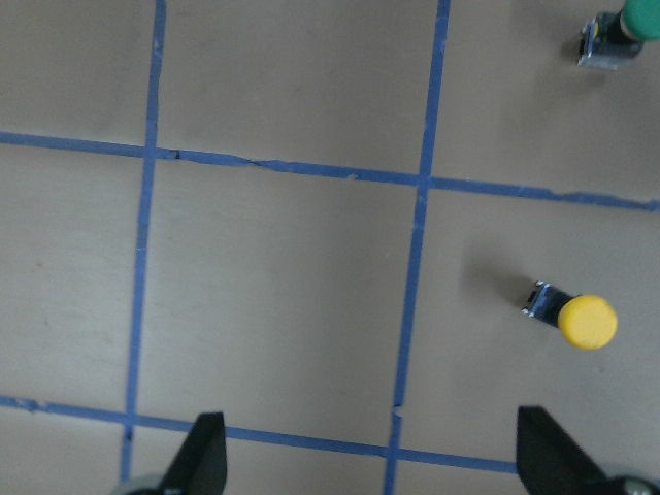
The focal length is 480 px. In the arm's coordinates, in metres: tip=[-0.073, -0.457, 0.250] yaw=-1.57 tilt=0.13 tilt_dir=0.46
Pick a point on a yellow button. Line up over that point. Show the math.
Yellow button: at (588, 322)
Spot straight below the gripper: (364, 314)
Gap right in the picture ≈ 0.154 m
Gap up in the picture ≈ 0.003 m
Picture right, in the arm's axes = (cos(yaw), sin(yaw)) = (cos(-1.57), sin(-1.57)) = (0.001, -1.000)
Picture up, in the arm's axes = (-sin(yaw), cos(yaw)) = (1.000, 0.001)
Move = gap right × picture right + gap up × picture up = 0.154 × (0.001, -1.000) + 0.003 × (1.000, 0.001) = (0.003, -0.154) m
Target = tip + move = (-0.073, -0.457) + (0.003, -0.154) = (-0.070, -0.611) m
Distance to move = √(0.003² + (-0.154)²) = 0.154 m
Lined up to begin with (within 0.02 m)? 0.154 ≥ 0.02, so no
